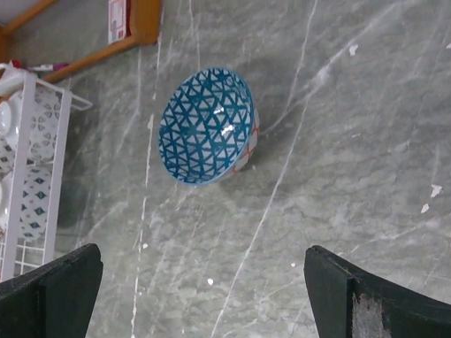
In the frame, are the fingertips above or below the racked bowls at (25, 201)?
below
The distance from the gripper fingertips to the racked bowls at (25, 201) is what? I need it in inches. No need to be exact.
17
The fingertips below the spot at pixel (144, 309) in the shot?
no
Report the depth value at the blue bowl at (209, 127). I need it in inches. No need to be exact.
15
